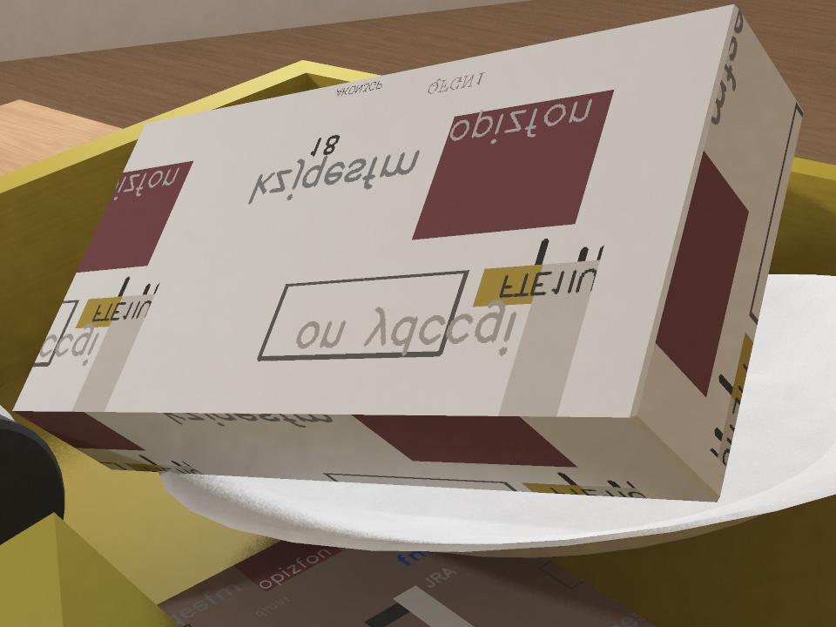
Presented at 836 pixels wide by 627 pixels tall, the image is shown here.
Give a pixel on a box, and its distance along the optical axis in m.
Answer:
[442, 274], 0.272 m

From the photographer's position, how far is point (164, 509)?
0.425 metres

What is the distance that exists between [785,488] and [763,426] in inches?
2.10

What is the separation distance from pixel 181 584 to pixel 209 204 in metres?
0.121

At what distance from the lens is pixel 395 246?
11.24 inches

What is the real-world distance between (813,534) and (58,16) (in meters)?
3.117

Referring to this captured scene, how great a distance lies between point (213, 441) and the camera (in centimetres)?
31.2

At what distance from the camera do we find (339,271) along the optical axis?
0.959 ft

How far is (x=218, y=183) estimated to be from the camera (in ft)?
1.113

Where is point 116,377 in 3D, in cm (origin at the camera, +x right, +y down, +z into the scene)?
(-7.2, 1.5, 32.1)

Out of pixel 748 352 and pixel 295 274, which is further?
pixel 295 274

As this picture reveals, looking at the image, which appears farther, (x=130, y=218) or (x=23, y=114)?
(x=23, y=114)

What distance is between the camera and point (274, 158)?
0.330 m

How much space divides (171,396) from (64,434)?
5.5 centimetres

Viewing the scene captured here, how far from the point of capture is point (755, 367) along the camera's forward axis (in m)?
0.414

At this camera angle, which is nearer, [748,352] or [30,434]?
[748,352]

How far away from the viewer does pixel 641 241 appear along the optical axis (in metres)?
0.245

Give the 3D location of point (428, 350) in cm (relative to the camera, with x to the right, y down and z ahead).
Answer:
(0.2, 0.7, 26.3)
